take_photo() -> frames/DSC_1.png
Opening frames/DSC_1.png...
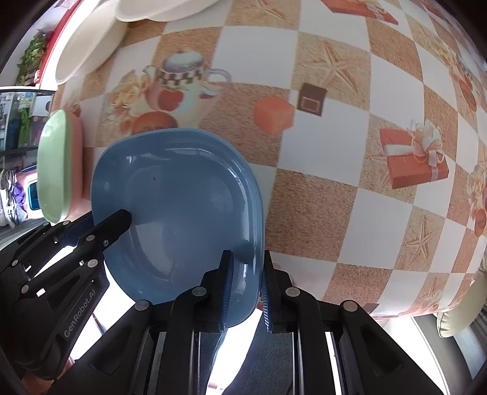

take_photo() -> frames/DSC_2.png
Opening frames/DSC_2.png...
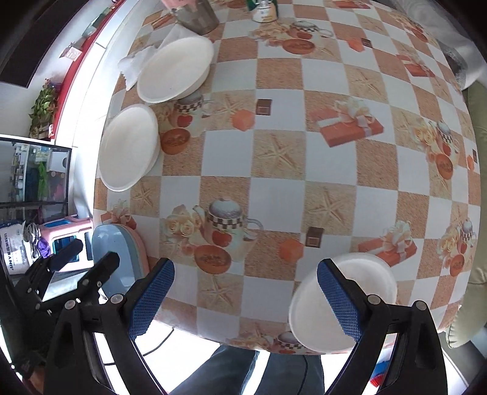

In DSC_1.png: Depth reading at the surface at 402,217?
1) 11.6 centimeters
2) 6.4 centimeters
1) 11.6 centimeters
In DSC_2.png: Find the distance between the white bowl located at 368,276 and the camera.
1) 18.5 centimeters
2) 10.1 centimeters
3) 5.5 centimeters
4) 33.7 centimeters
1) 18.5 centimeters
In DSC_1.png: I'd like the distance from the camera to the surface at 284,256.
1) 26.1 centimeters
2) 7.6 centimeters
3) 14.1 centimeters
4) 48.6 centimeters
3) 14.1 centimeters
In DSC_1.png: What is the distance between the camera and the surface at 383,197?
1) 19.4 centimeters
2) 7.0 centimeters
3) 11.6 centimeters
3) 11.6 centimeters
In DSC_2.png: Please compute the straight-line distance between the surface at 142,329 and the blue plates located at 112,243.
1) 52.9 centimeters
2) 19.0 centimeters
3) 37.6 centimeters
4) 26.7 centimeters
4) 26.7 centimeters
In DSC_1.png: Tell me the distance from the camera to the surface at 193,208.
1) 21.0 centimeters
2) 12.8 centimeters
2) 12.8 centimeters
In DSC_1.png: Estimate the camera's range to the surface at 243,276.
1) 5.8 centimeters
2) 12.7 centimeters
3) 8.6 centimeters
2) 12.7 centimeters
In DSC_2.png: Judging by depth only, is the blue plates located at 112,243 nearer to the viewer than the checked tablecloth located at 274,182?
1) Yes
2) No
2) No
